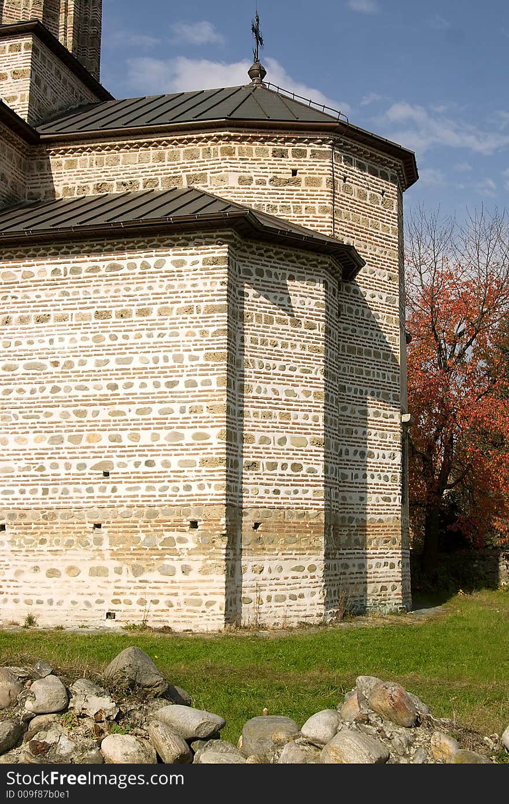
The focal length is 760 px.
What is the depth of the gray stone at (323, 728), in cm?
435.5
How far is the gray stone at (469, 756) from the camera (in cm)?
409.8
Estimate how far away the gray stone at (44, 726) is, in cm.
446.1
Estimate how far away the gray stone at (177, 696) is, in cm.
530.5
